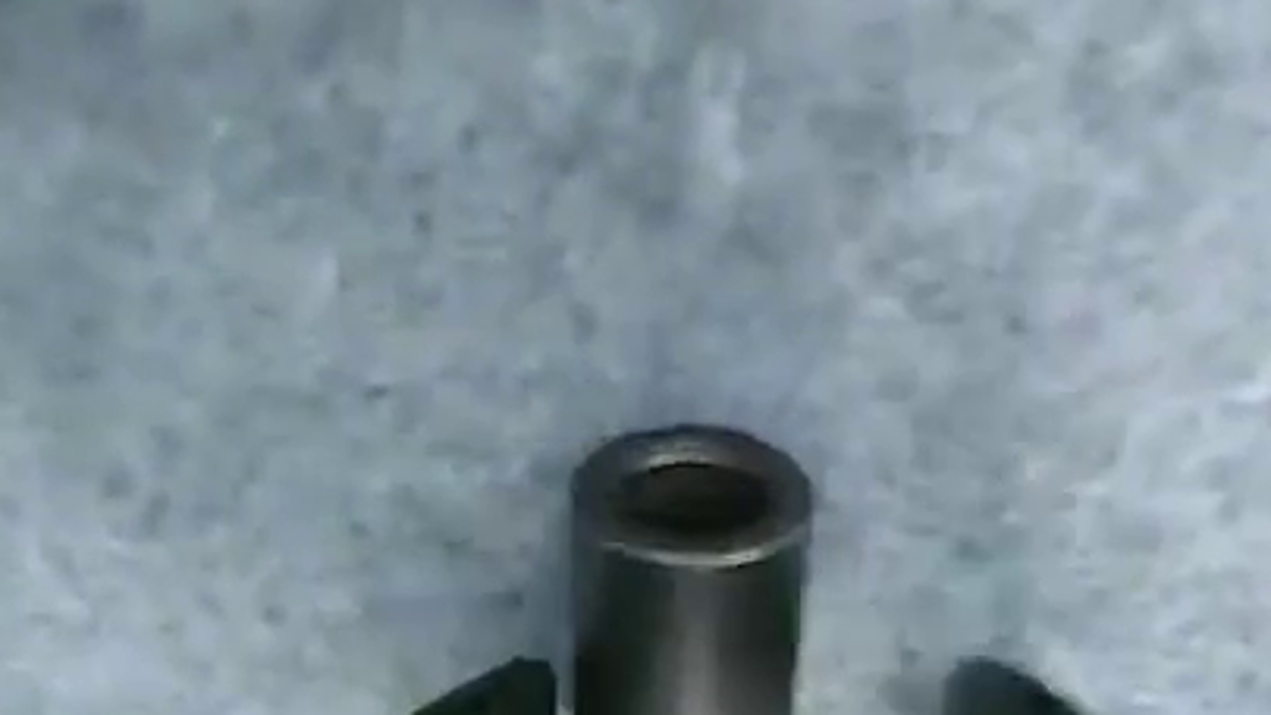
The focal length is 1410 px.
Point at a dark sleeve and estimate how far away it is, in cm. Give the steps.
Pixel: (685, 647)
Opposite edges: (575, 655), (795, 666)
Size in pixels = √((795 − 575)² + (666 − 655)²) = 220 px
Physical size ≈ 1.7 cm
Distance = focal length × physical size ÷ size in pixels = 1410 × 1.7 ÷ 220 = 10.9 cm
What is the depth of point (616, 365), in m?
0.112
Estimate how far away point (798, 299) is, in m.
0.108
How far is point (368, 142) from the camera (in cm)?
10.3
